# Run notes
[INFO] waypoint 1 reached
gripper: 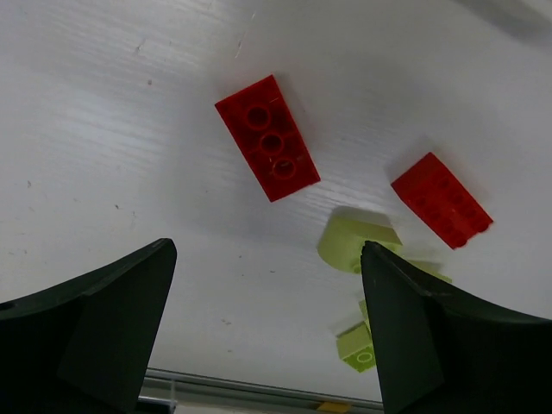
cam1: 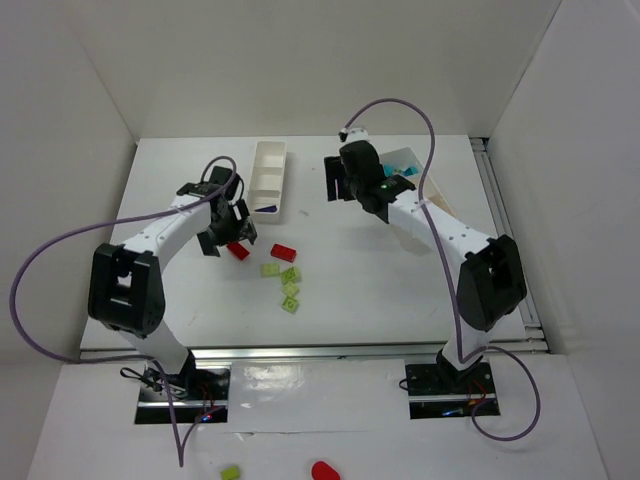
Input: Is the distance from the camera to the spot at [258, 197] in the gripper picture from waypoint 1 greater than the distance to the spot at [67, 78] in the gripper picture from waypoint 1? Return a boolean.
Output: true
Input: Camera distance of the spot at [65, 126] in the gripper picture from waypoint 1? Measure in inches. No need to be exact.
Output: 7 inches
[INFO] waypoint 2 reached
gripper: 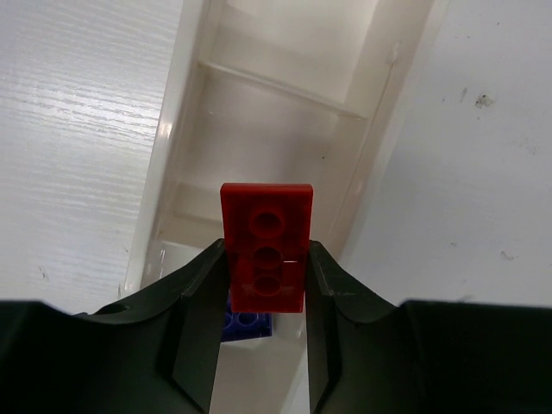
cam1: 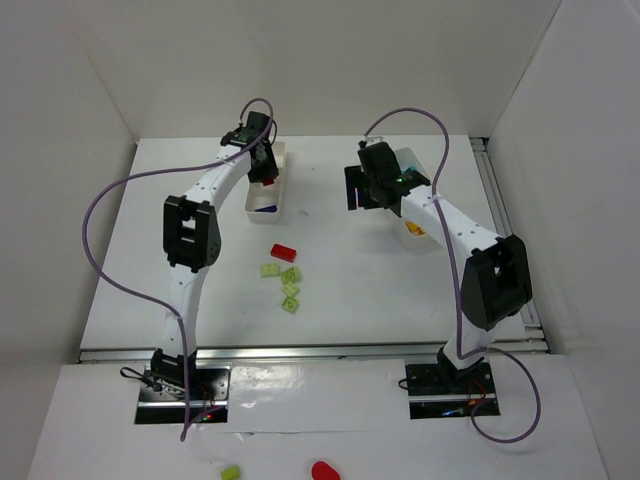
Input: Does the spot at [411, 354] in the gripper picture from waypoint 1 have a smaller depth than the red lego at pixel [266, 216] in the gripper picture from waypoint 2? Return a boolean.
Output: true
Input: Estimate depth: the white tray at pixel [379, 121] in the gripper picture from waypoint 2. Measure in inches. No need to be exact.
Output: 6 inches
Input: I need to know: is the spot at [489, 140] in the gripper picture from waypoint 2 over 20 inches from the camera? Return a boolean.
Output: false
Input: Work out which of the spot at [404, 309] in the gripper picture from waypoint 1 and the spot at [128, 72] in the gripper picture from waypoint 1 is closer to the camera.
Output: the spot at [404, 309] in the gripper picture from waypoint 1
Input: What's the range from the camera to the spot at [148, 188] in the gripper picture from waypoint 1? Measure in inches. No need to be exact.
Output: 8 inches
